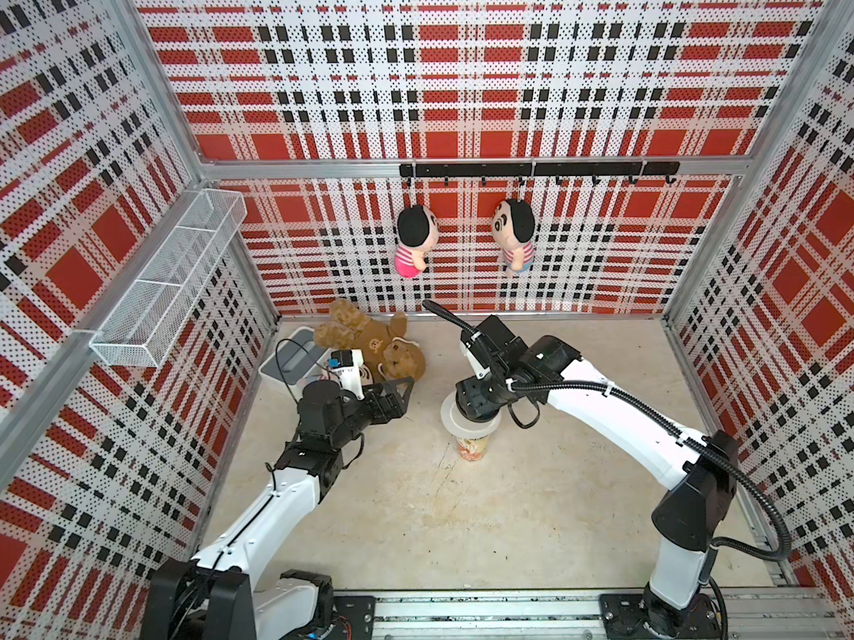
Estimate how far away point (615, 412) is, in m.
0.505
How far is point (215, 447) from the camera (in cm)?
99.0
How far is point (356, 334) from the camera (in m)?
1.103
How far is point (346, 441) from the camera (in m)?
0.701
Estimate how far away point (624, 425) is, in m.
0.496
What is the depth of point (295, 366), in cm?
106.4
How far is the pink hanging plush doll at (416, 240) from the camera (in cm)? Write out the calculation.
Real size ≈ 16.7 cm
Edges: (416, 203), (416, 277)
Size in the image = 277 − 203 = 74 px
Focal length ≈ 420 px
Depth = focal length × real size / size in the image = 420 × 16.7 / 74 = 94.8 cm
